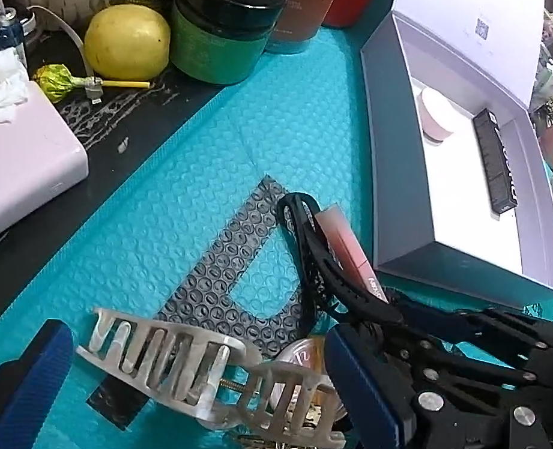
distance from camera to the spot at (x=68, y=37) - 22 cm
distance from camera to the spot at (x=313, y=265) - 22 cm
distance from camera to the spot at (x=364, y=142) - 29 cm
distance from camera to the spot at (x=129, y=93) - 23 cm
distance from camera to the spot at (x=201, y=136) - 23 cm
distance from camera to the spot at (x=368, y=179) - 28 cm
distance camera to the spot at (x=67, y=157) - 17 cm
